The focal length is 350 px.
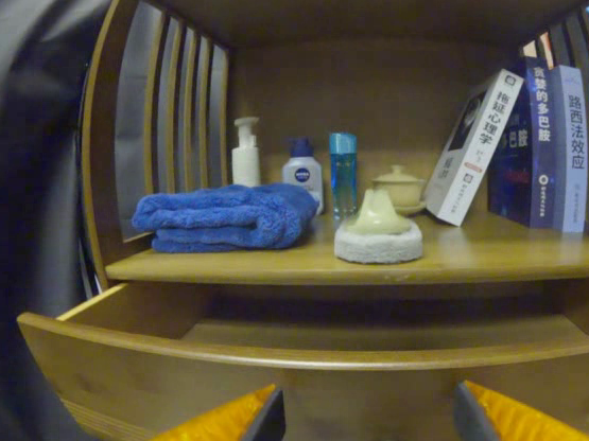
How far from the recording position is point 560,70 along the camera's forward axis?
0.305 m

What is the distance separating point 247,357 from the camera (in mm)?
144

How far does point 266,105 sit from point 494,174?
0.421 meters

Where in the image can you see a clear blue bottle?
[344, 172]

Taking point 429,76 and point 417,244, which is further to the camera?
point 429,76

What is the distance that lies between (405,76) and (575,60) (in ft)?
0.993

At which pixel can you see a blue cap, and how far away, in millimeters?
(300, 147), 544 millimeters

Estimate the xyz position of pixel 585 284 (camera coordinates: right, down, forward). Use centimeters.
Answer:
(31.5, 7.3, 27.8)

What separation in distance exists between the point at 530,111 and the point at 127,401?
0.525 m

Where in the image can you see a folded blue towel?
[225, 217]

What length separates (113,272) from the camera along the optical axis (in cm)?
30.7

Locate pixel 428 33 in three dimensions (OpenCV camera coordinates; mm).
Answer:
(207, -393, 501)

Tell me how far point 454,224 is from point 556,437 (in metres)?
0.378

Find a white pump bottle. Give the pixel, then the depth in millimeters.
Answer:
(245,153), 552 millimeters

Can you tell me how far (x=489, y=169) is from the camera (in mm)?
517

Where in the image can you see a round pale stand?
[377, 241]

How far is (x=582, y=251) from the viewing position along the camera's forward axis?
9.74 inches

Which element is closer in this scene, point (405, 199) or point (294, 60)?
point (405, 199)

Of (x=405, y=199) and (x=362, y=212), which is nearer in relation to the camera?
(x=362, y=212)

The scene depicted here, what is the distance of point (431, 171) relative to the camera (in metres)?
0.571

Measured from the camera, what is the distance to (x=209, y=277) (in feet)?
0.916

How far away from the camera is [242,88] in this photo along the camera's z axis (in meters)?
0.612

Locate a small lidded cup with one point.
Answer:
(400, 186)
